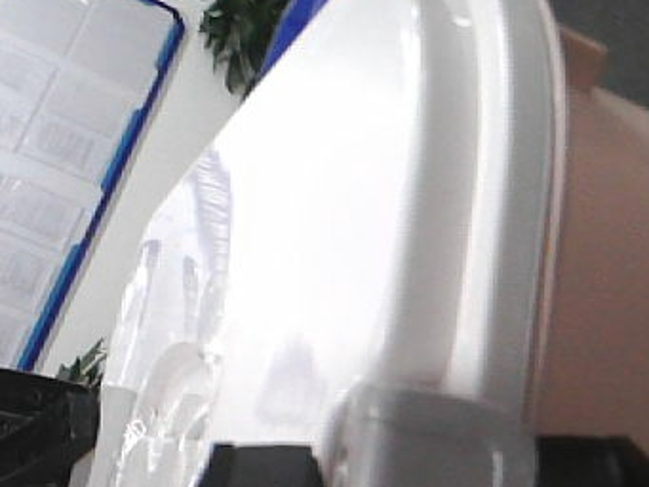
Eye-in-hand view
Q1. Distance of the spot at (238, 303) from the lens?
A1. About 174 mm.

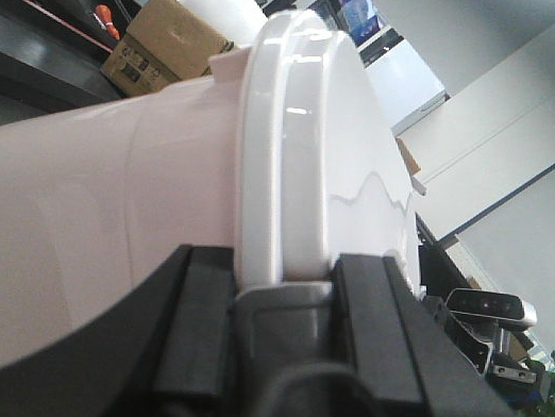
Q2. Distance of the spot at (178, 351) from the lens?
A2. About 81 mm.

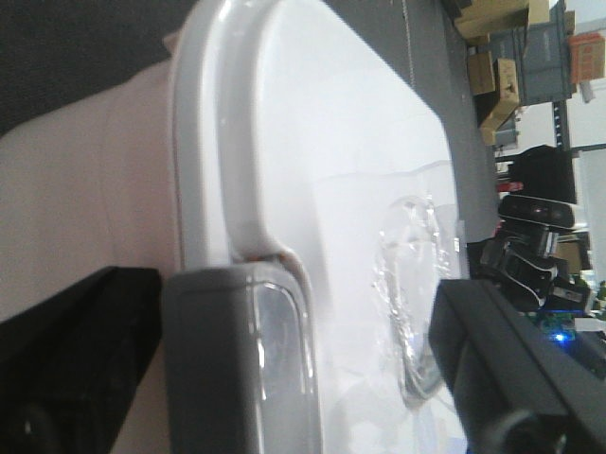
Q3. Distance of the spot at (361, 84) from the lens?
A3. About 169 mm.

